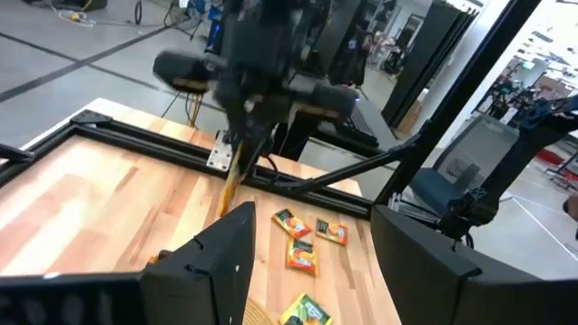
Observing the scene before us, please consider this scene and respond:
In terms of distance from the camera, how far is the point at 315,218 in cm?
69.1

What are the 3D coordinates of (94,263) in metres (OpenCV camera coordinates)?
(-0.280, 0.146, 0.421)

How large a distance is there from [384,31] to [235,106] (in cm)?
519.4

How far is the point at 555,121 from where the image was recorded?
0.60 meters

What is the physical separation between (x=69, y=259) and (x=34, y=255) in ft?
0.13

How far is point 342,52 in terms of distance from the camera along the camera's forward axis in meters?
0.91

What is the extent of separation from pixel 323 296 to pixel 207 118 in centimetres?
234.8

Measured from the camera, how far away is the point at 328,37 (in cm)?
99.4

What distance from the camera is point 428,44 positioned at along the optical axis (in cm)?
343.8

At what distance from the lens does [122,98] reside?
240.0 cm

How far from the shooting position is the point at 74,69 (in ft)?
8.17

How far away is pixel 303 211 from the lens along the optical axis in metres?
0.70

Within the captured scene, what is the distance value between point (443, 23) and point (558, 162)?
3527mm

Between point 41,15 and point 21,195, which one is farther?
point 41,15

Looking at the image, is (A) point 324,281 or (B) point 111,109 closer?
(A) point 324,281

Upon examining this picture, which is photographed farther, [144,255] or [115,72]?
[115,72]

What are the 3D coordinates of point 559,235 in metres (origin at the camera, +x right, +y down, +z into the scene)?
(3.063, 0.829, 3.264)

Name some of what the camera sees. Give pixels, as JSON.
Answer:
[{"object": "sachet", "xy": [236, 176]}]
